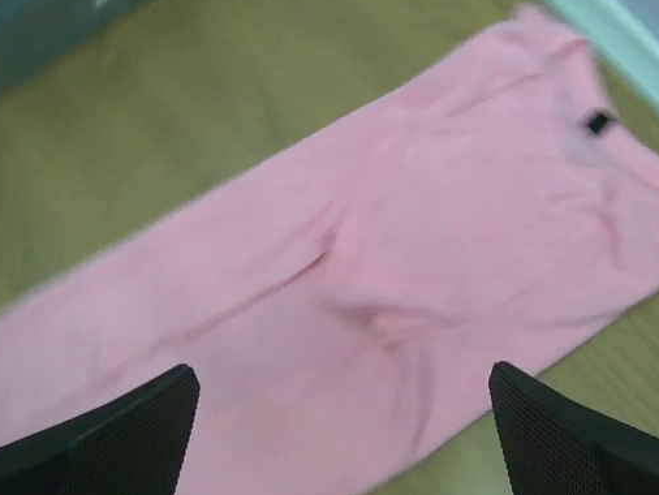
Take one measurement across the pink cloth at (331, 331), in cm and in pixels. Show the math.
Actual size ≈ 24.1 cm
Edges: (241, 178), (409, 465)
Apparent size = √((409 - 241)² + (465 - 178)²) = 333 px
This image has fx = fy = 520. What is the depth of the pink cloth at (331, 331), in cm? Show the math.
Distance = focal length × actual size / apparent size = 520 × 24.1 / 333 = 37.6 cm
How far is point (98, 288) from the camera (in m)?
0.379
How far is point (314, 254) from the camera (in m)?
0.371
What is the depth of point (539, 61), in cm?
38.3
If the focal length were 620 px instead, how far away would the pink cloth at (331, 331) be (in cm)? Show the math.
Distance = focal length × actual size / apparent size = 620 × 24.1 / 333 = 44.9 cm
